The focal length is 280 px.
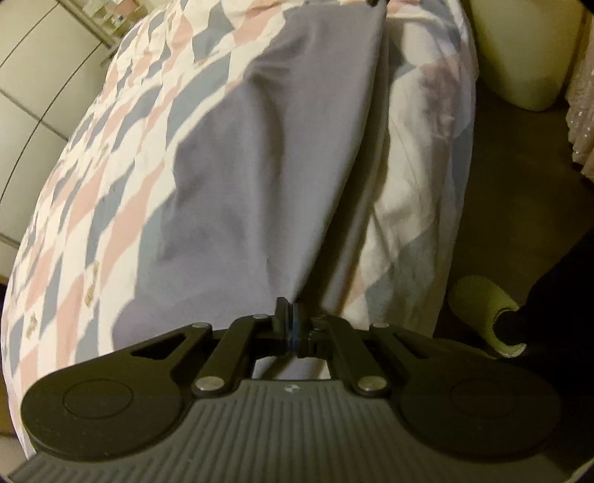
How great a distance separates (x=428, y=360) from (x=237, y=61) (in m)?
0.479

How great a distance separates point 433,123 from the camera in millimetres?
214

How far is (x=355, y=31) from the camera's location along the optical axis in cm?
26.2

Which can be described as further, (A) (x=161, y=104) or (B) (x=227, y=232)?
(A) (x=161, y=104)

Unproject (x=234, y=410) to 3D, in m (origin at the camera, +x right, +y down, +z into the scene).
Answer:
(-0.013, 0.038, 0.051)

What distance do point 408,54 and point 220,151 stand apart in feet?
0.780

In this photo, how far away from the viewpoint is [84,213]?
46.0 centimetres

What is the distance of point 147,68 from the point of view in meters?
0.682

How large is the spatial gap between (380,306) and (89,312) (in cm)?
41.0

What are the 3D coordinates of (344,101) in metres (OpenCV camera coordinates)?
(0.047, -0.123, 0.226)

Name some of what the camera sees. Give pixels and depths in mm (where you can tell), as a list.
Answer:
- pale green bin [527,48]
- grey-lavender garment [259,155]: 236 mm
- light slipper [483,308]: 468 mm

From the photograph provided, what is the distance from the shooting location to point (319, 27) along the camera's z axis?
287mm

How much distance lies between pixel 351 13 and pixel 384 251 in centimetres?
32.2

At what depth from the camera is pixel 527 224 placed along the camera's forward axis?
0.558 meters

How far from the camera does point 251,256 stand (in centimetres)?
20.0

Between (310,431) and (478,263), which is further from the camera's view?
(478,263)

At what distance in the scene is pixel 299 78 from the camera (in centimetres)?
26.6

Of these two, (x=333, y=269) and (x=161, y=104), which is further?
(x=161, y=104)
